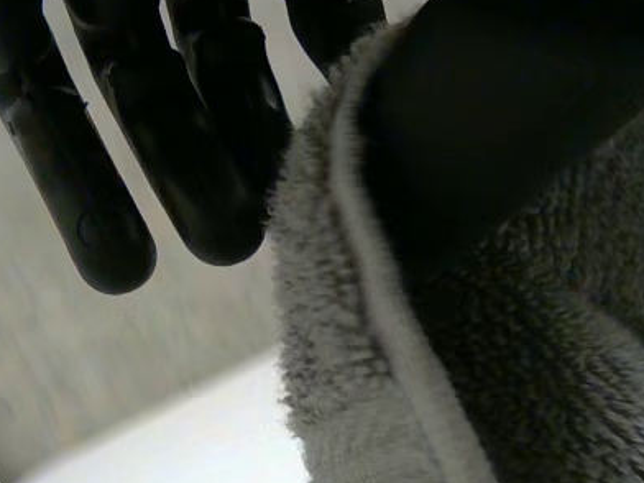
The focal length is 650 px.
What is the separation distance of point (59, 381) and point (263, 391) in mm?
239

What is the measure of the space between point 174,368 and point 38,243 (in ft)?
0.670

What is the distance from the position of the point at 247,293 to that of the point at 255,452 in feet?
0.740

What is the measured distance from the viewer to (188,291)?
724mm

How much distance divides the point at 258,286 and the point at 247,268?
1.00 inches

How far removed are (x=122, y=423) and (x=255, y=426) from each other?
0.710 feet

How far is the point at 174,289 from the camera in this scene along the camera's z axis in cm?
72.0

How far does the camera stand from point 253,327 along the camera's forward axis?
74.7 centimetres

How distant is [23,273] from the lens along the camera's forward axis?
26.84 inches

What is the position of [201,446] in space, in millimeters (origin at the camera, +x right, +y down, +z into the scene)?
(-116, 196, 605)

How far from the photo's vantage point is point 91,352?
27.95 inches

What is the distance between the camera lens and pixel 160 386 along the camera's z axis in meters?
0.732

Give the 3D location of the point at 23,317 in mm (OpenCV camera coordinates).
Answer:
(-326, 84, 689)

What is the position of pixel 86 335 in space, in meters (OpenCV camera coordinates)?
(-0.263, 0.106, 0.706)

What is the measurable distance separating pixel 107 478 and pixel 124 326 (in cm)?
16.8

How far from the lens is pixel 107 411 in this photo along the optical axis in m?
0.723

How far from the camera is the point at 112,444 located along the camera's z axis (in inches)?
27.34

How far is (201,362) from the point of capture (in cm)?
73.9
